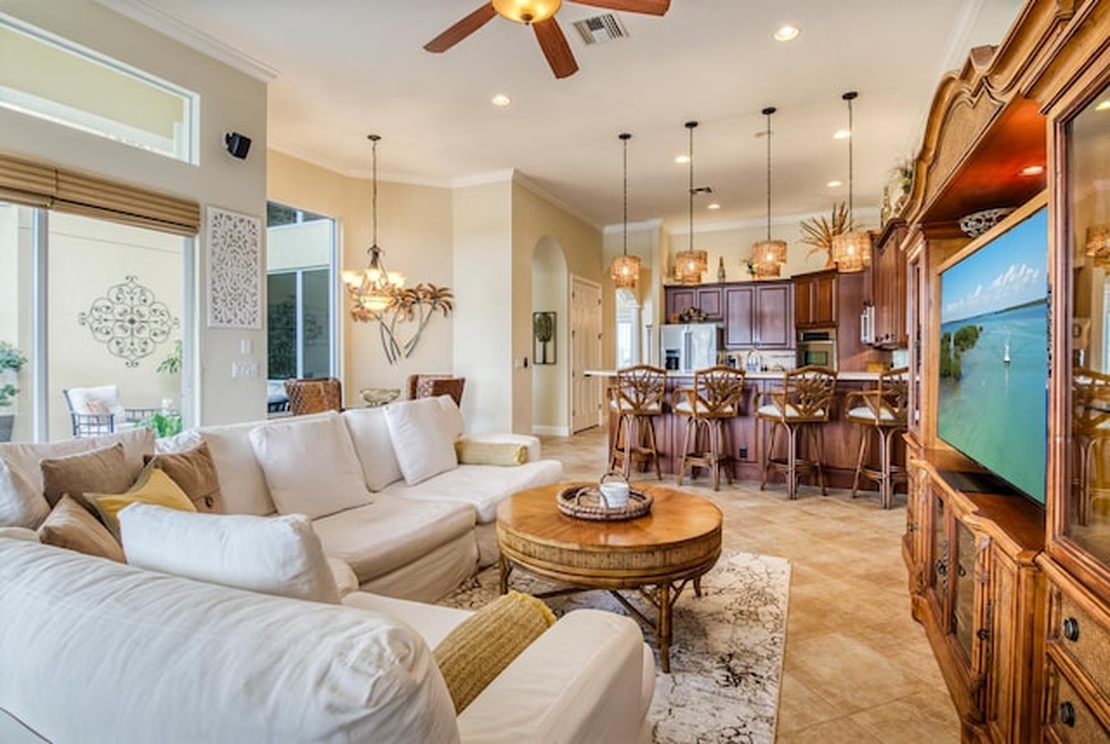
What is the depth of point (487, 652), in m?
1.189
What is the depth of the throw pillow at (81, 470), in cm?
171.3
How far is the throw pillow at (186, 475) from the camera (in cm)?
207.0
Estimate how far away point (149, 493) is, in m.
1.740
